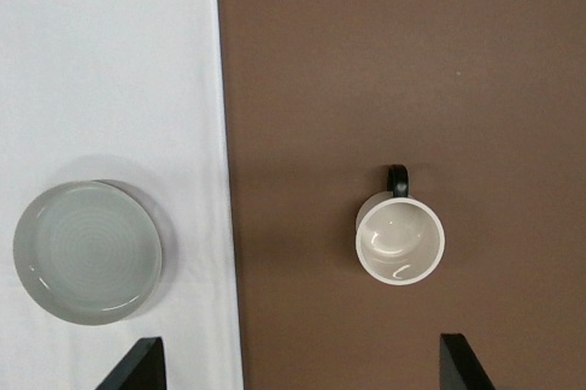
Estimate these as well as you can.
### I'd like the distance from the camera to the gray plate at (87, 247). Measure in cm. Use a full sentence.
The gray plate at (87, 247) sits 58.3 centimetres from the camera.

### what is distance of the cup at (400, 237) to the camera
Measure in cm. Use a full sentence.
From the lens, the cup at (400, 237) is about 57.4 centimetres away.

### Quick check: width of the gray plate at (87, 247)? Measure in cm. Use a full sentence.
The gray plate at (87, 247) is roughly 18.2 centimetres across.

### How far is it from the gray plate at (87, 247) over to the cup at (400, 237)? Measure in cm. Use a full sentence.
In the real scene, the gray plate at (87, 247) and the cup at (400, 237) are separated by 39.2 centimetres, point to point.

